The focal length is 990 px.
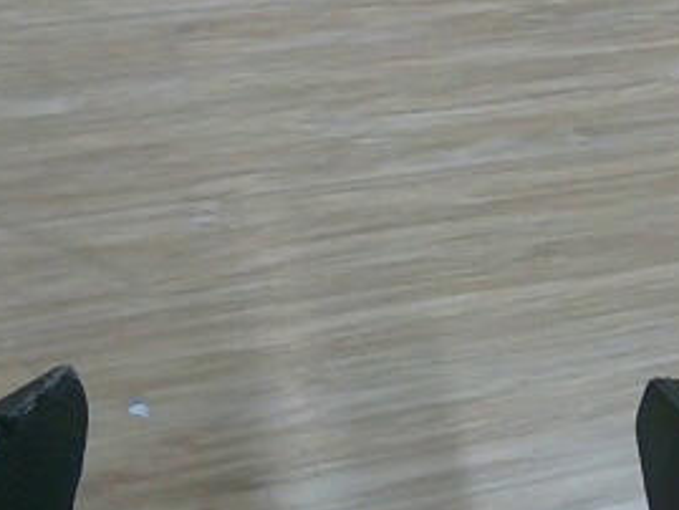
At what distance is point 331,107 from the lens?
0.278 m

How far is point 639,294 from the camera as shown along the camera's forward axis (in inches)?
10.75

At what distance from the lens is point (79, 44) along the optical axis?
275 millimetres

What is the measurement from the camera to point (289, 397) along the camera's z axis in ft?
0.831

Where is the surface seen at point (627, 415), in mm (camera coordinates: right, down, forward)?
(78, 43, 262)

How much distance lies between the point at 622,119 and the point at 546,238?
0.045m

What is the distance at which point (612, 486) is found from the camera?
0.256 meters

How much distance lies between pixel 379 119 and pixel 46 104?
0.090m

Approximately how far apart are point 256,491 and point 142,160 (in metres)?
0.092

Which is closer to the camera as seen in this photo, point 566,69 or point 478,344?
point 478,344

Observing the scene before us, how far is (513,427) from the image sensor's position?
25.8cm

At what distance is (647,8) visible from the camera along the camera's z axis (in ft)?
0.985

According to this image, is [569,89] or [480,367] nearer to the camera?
[480,367]

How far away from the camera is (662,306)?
273mm

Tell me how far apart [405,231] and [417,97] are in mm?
40

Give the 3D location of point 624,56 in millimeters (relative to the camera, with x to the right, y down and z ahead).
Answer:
(86, -59, 294)

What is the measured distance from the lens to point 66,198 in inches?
10.31

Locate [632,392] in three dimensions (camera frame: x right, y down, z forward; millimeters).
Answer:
(80, 37, 264)

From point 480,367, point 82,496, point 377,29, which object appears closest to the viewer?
point 82,496

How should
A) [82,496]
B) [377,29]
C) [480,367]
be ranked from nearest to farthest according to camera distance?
[82,496]
[480,367]
[377,29]

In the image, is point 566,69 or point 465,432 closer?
point 465,432

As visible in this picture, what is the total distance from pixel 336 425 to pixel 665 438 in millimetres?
126

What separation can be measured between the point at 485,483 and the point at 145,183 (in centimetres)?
11.9
